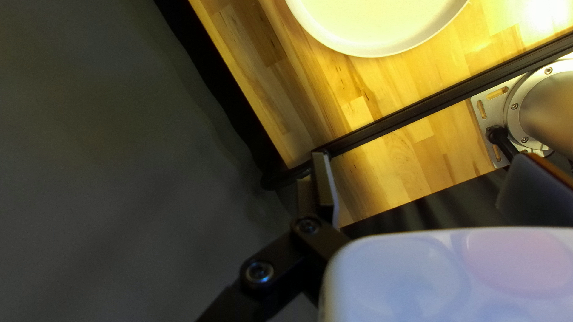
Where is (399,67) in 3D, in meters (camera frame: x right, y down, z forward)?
(0.160, -0.142, 0.440)

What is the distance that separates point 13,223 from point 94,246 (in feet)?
0.21

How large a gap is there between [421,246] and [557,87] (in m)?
0.43

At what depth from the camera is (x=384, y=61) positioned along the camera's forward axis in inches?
17.27

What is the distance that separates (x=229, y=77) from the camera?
0.49 metres

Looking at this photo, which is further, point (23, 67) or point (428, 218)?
point (428, 218)

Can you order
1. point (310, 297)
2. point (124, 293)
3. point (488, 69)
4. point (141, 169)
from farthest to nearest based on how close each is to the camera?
point (488, 69), point (141, 169), point (124, 293), point (310, 297)

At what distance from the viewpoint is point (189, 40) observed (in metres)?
0.56

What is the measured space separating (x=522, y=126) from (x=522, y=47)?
0.346 ft

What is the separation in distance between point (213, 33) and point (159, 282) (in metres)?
0.33

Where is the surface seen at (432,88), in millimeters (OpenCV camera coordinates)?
(211, -114, 449)

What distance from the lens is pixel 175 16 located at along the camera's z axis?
54.2 cm

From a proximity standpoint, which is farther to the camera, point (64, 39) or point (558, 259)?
point (64, 39)

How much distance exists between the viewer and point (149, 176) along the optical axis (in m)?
0.38

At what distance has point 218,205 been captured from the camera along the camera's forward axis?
19.03 inches

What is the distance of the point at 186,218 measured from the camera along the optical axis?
1.339 ft

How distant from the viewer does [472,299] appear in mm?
62

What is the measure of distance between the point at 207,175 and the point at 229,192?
5.2 centimetres

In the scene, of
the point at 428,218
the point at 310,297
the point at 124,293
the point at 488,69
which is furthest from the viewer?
the point at 428,218

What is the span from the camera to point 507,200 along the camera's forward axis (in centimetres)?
14.4

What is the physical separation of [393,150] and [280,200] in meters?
0.24

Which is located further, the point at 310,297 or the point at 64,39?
the point at 64,39

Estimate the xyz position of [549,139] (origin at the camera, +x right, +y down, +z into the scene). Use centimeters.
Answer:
(33.0, -3.7, 39.4)
